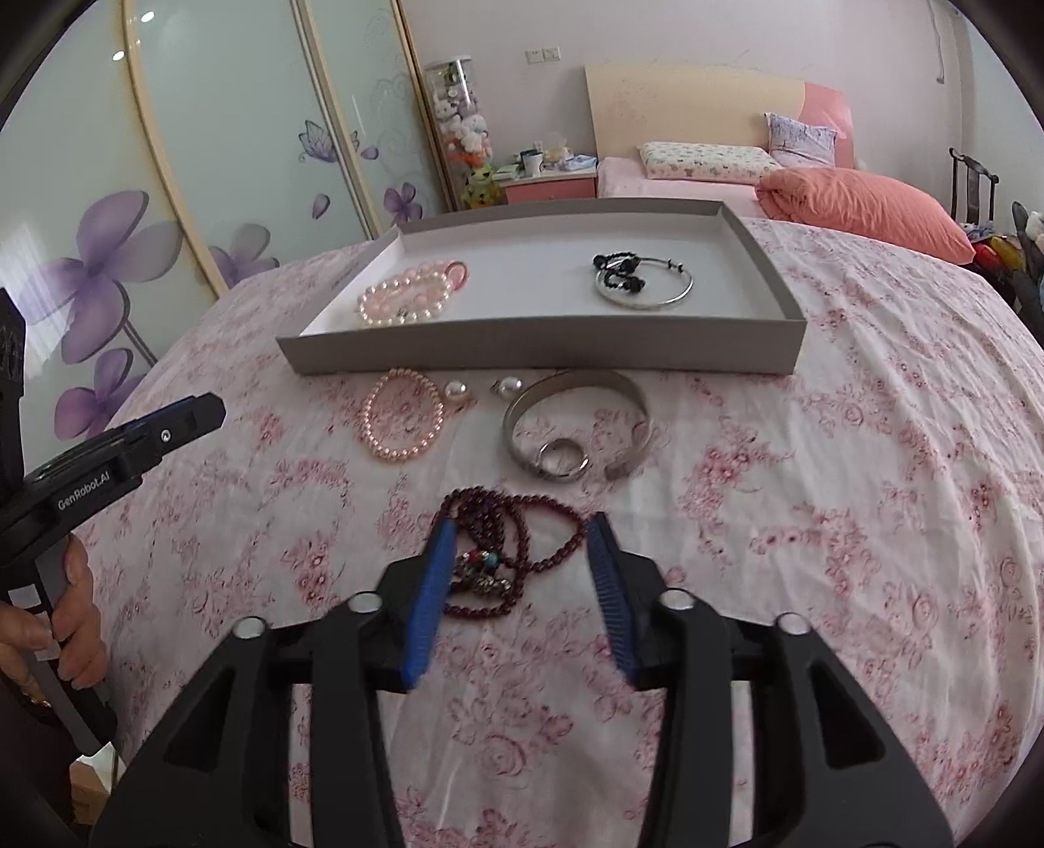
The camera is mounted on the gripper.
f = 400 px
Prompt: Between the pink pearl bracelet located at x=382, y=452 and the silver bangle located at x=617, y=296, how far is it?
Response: Looks like 179 mm.

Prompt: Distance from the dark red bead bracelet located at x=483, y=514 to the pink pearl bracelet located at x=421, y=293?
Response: Straight line: 196 mm.

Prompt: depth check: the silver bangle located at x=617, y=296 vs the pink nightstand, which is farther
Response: It would be the pink nightstand.

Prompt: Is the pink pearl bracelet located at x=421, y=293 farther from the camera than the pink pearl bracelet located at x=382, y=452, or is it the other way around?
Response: The farther one is the pink pearl bracelet located at x=421, y=293.

